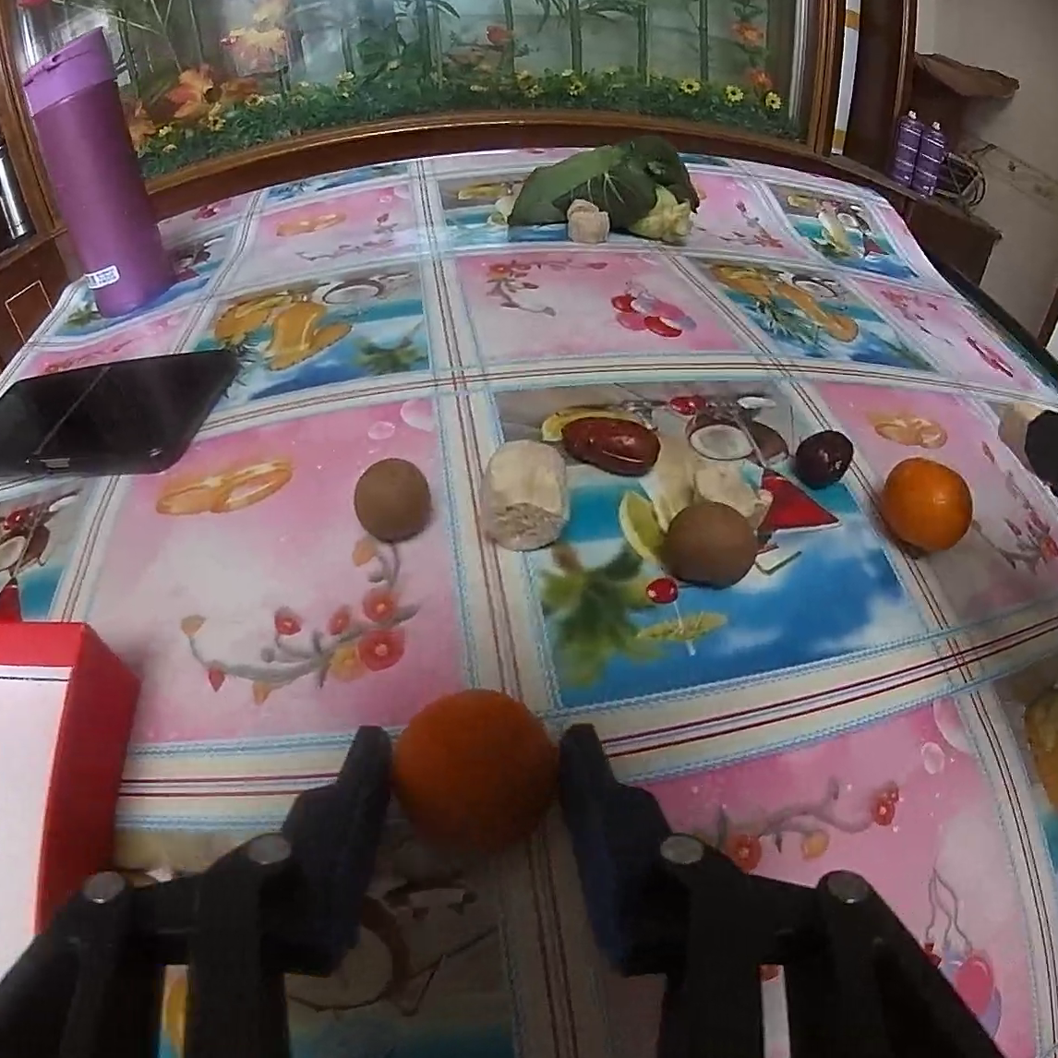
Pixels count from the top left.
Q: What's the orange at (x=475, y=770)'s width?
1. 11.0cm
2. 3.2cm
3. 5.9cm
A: 2
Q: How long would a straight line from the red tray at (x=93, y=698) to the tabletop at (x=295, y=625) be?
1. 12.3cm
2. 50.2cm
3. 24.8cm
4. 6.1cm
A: 4
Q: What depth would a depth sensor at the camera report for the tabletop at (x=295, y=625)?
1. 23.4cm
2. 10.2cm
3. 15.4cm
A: 3
